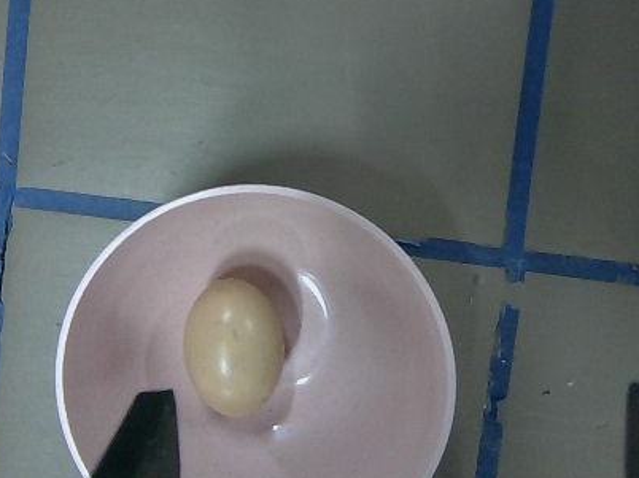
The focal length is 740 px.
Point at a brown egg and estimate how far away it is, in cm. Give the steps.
Location: (236, 350)
Opposite edges: (234, 278), (234, 418)
Apparent span = 418 − 278 = 140 px
True span ≈ 5.7 cm
Distance = focal length × true span ÷ apparent span = 740 × 5.7 ÷ 140 = 30.1 cm
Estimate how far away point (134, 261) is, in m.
0.290
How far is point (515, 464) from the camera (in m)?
0.344
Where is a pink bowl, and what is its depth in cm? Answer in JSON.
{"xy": [375, 286], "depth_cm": 31.1}
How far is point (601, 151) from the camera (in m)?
0.334
